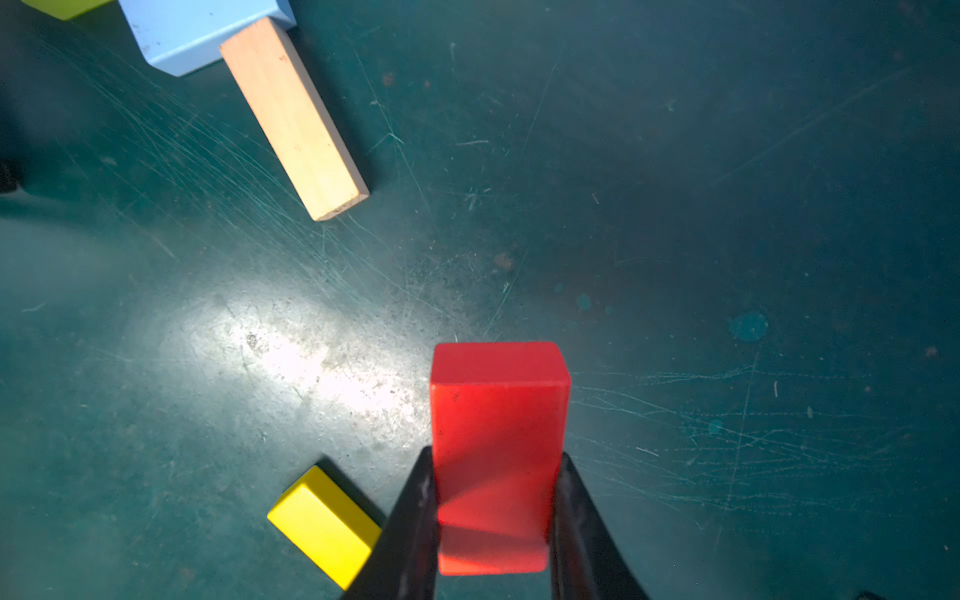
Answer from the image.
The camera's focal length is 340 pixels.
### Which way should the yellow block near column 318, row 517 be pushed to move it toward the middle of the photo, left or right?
Right.

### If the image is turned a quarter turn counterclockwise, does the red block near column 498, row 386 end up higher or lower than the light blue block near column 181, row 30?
Higher.

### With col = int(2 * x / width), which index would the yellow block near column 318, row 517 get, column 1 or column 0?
Column 0.

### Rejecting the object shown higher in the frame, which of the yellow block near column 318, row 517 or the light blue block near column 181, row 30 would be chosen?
The yellow block.

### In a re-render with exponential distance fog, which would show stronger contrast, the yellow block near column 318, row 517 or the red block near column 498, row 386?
The red block.

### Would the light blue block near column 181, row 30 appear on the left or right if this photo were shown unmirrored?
Left.

